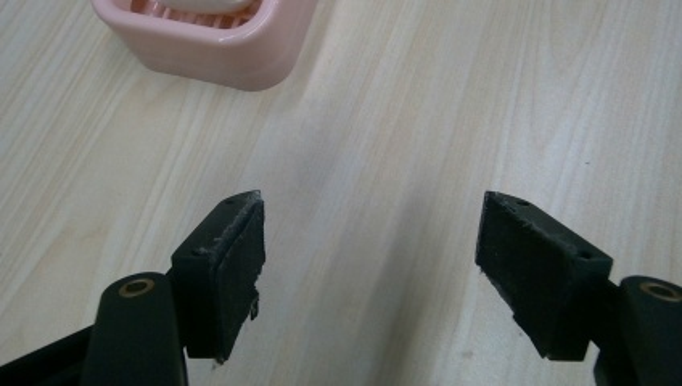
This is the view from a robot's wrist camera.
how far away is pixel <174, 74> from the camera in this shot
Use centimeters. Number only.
17.1

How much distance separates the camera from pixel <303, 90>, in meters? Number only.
0.164

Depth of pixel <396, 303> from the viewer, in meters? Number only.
0.139

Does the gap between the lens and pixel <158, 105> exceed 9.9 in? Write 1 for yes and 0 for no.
0

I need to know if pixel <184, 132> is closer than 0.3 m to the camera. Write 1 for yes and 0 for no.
1

